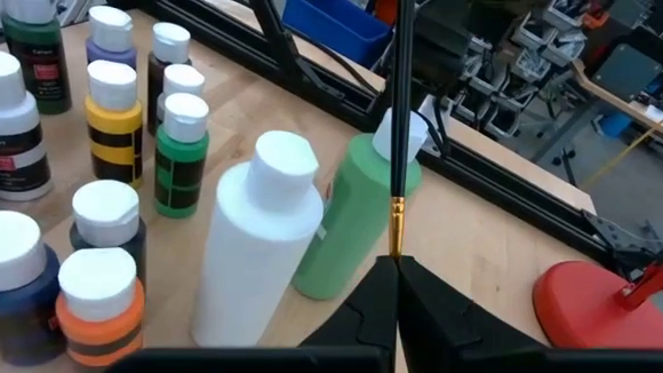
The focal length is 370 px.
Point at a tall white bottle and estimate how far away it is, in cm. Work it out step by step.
Pixel: (268, 209)
Edge pixels: (209, 232), (305, 250)
Span in pixels = √((305 − 209)² + (250 − 232)²) = 98 px
True span ≈ 4.4 cm
Depth = focal length × true span ÷ span in pixels = 370 × 4.4 ÷ 98 = 16.6 cm
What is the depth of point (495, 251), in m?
0.435
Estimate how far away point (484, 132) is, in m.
2.144
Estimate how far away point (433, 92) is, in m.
0.454
